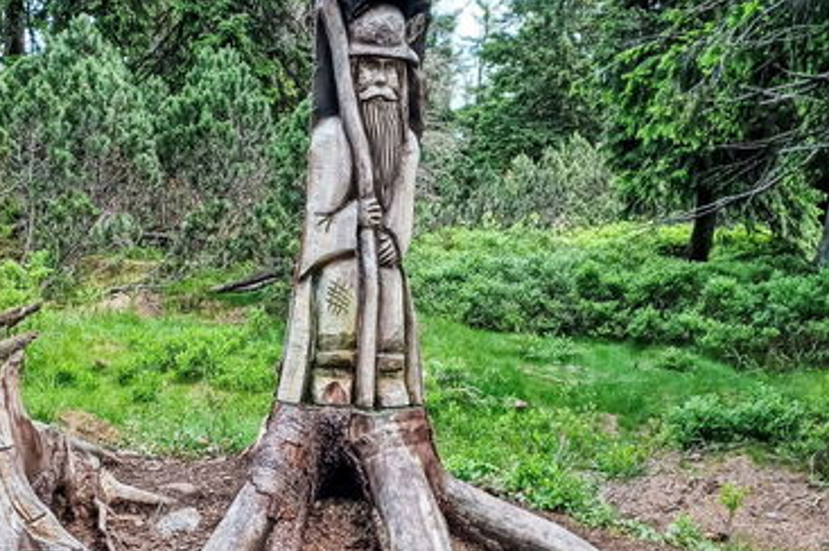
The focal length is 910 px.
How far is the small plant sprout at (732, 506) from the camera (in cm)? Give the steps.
Opposite edges: (744, 485), (723, 538)
Actual size ~ 31.2 cm
Apparent size = sqrt((744 - 723)**2 + (538 - 485)**2) = 57 px
Depth = focal length * actual size / apparent size = 910 * 31.2 / 57 = 498.1 cm
